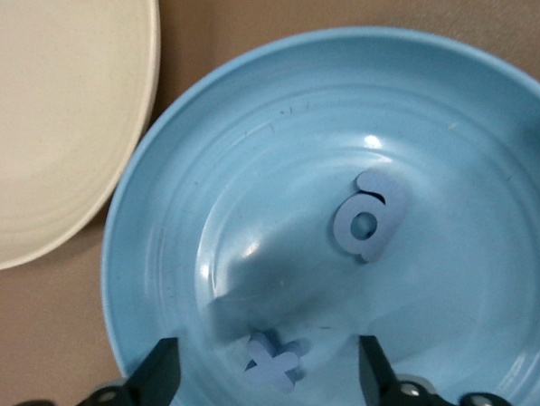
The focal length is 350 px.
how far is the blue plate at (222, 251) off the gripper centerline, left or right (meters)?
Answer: 0.021 m to the left
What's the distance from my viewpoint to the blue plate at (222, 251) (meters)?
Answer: 0.161 m
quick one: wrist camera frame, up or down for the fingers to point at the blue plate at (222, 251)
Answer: up
